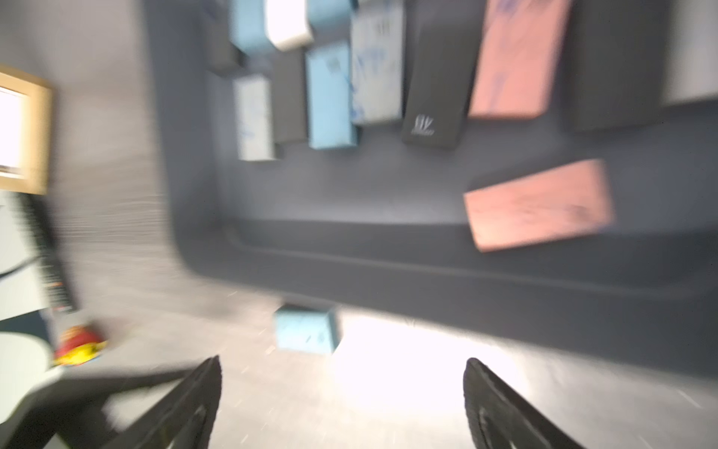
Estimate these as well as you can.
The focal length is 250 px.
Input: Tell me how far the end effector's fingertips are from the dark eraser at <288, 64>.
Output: 151 mm
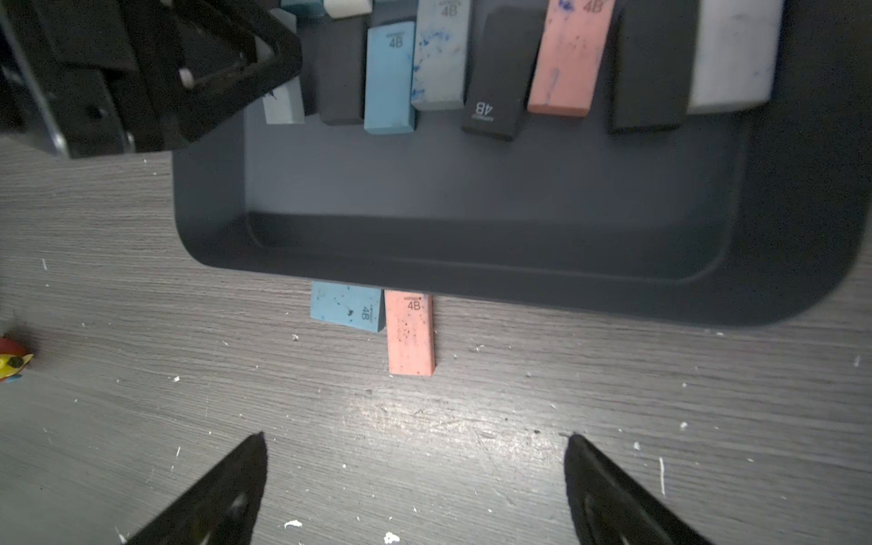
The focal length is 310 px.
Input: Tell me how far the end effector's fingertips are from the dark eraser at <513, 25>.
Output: 162 mm
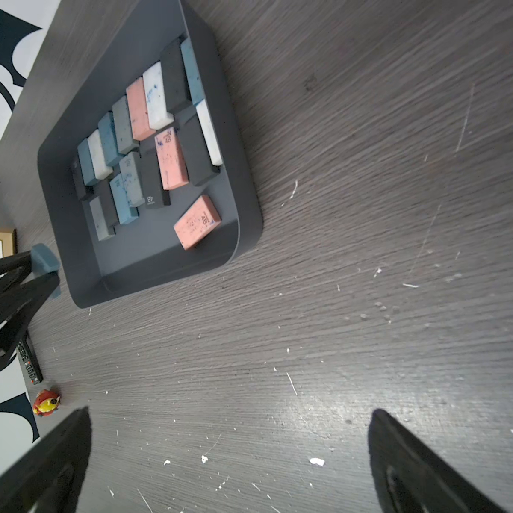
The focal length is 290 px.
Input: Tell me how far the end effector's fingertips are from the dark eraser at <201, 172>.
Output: 184 mm
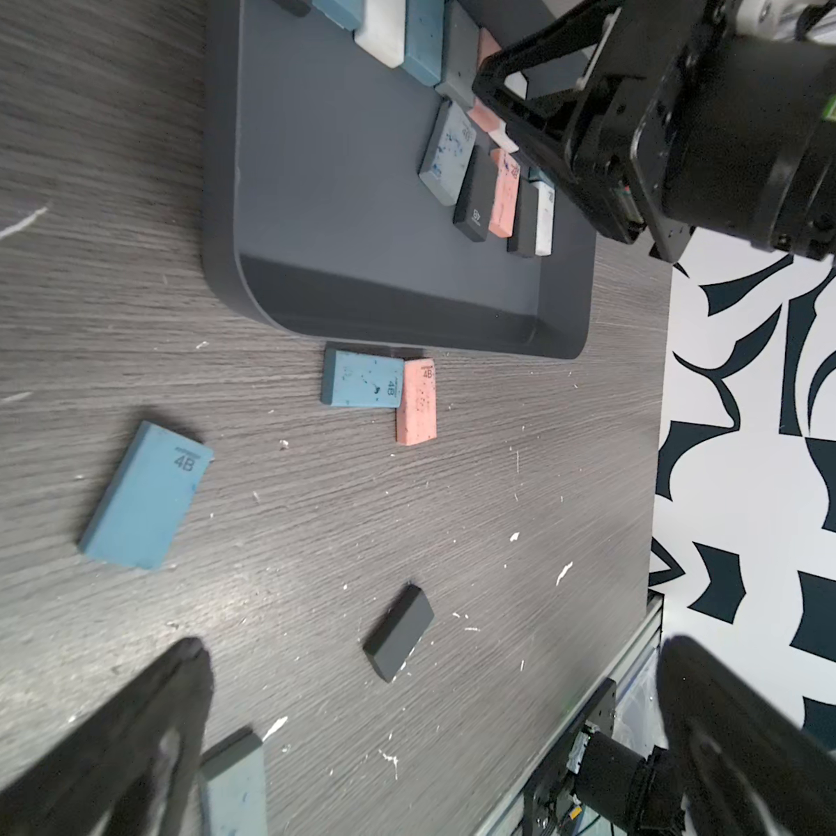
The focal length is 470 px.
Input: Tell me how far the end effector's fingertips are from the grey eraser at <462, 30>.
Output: 290 mm
